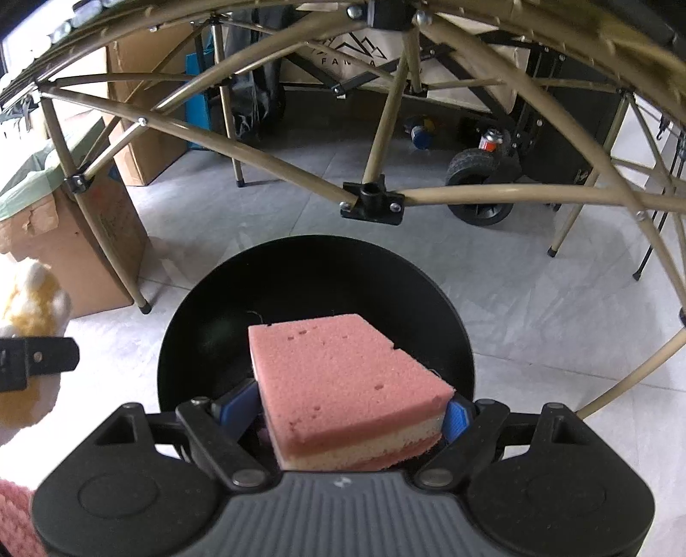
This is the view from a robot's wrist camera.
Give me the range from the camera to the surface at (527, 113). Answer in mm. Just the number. 475
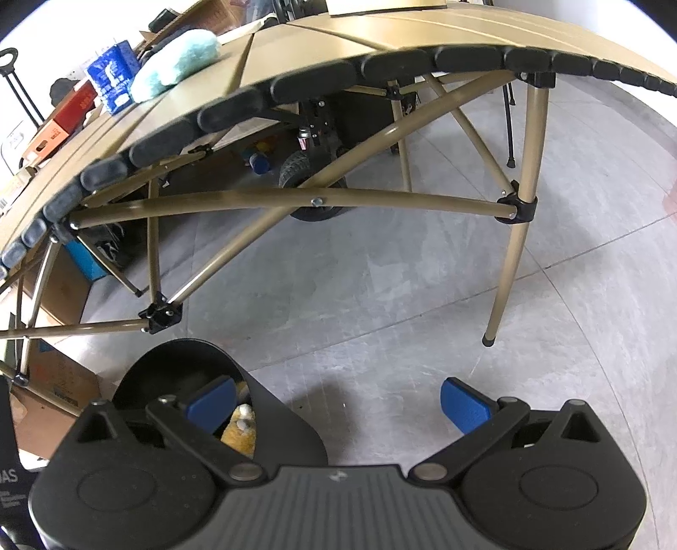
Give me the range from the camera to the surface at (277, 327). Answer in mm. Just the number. 644
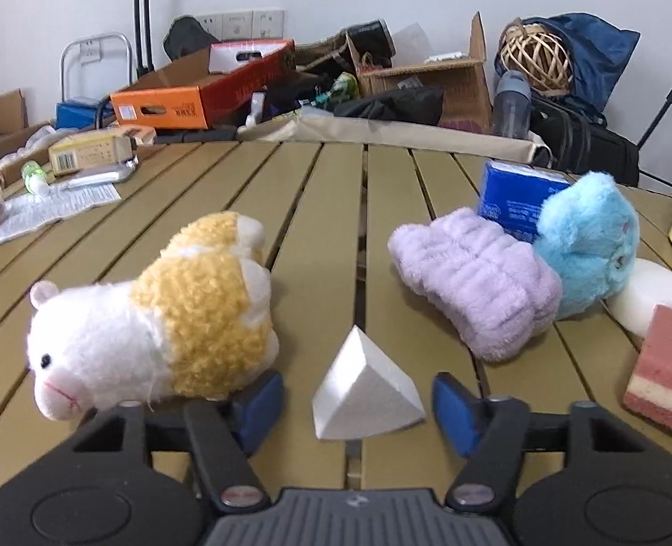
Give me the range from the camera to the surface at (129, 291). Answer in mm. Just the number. 142
